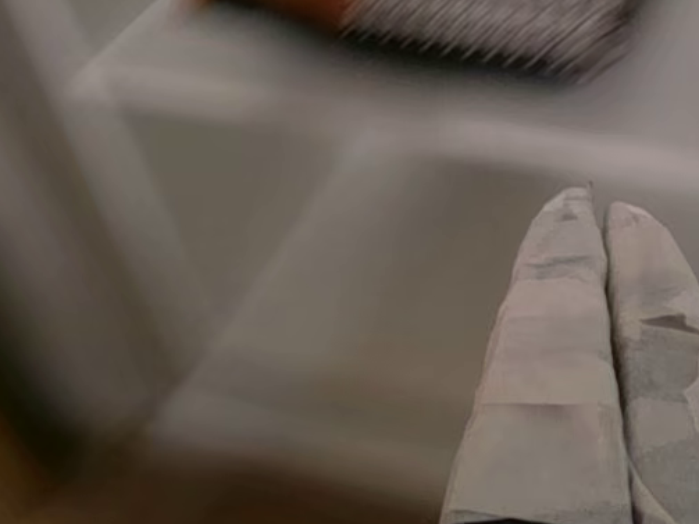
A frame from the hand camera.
Input: How far into the scene is point x=289, y=448, counting from the camera in centimetres? Digits only.
Output: 111.1
Input: Give me the depth of point x=20, y=20. Answer in centimetres. Digits only.
Output: 87.0
Input: How far from the camera would you say point x=97, y=470 is in centimetres? Digits only.
Output: 123.5
Input: How far away does point x=321, y=473 sit from the point where this was shot in centimetres? Digits only.
Output: 111.3
Input: Who is nearer to the camera, point x=3, y=2 or point x=359, y=512?
Output: point x=3, y=2
Input: From the camera, how far is point x=638, y=35 in centimetres? Digits only.
Output: 79.4
